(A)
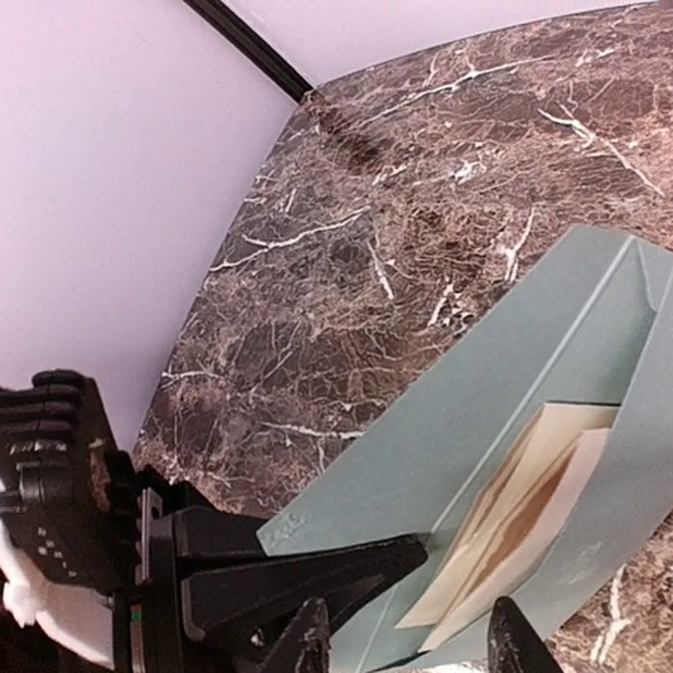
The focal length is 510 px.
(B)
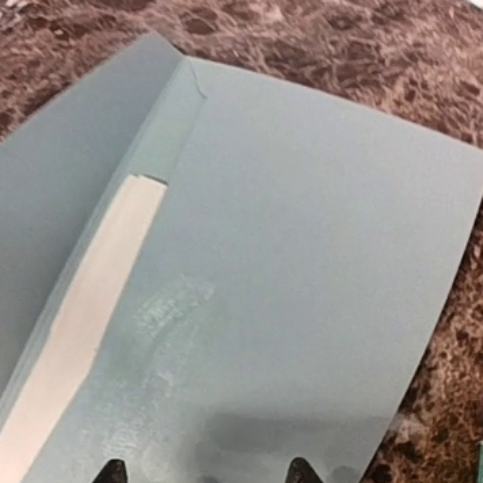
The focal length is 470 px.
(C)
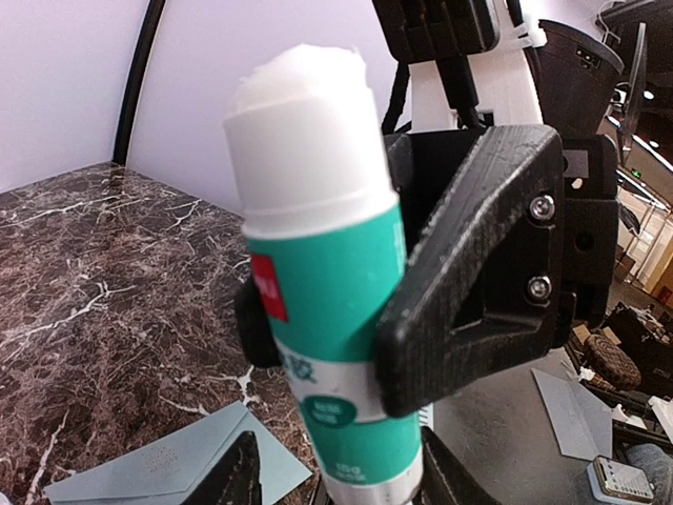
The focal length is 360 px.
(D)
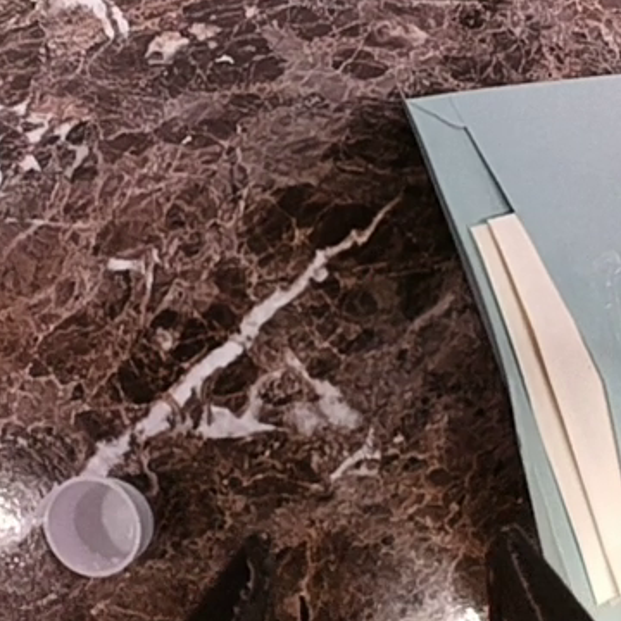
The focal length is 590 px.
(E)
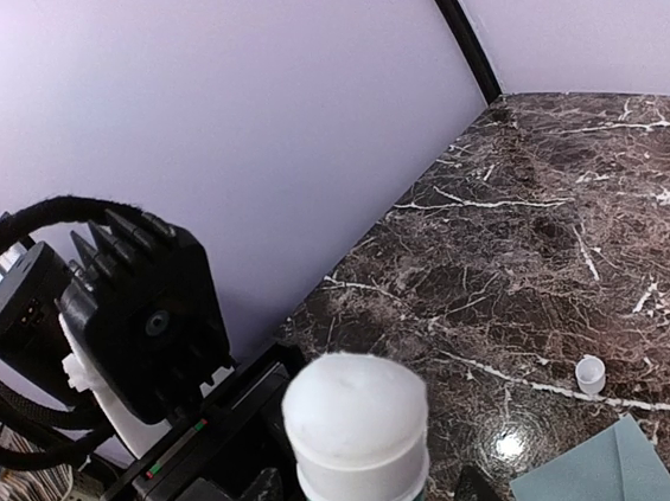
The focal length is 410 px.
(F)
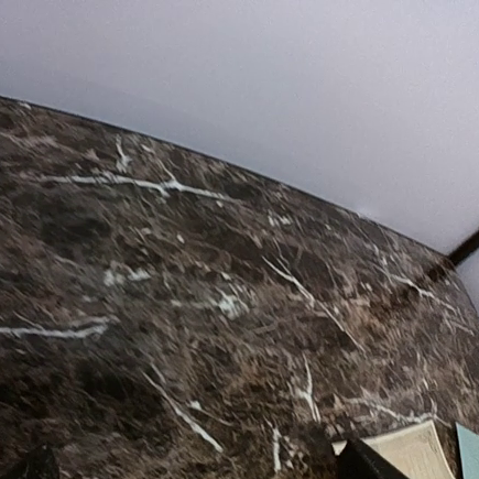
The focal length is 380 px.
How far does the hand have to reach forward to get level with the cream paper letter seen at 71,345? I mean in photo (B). approximately 0.048 metres
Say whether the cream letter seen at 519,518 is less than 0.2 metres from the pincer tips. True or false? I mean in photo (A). true
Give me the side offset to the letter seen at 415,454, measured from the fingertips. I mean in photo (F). 0.257 metres right
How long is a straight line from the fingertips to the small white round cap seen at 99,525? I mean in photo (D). approximately 0.070 metres
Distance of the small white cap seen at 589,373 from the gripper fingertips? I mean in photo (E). approximately 0.257 metres
